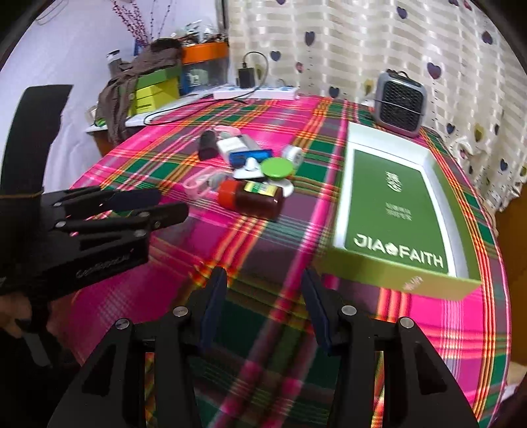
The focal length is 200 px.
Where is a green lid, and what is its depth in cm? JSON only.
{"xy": [279, 168], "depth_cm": 19.5}
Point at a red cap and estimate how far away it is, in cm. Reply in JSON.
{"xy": [227, 188], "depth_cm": 18.0}
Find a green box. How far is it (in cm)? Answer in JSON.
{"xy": [399, 230], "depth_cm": 16.8}
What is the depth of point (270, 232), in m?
0.18
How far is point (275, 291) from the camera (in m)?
0.14
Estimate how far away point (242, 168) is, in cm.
21.6
